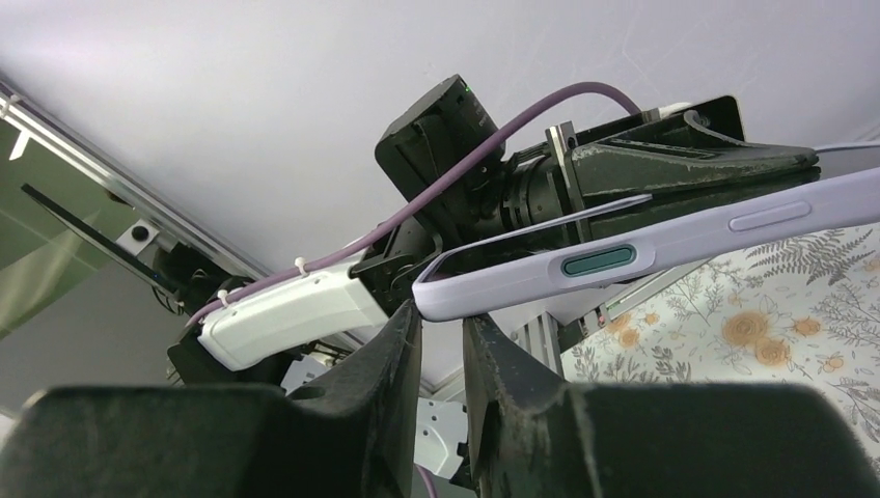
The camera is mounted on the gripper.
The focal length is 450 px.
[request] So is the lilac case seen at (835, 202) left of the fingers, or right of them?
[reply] Right, I think.
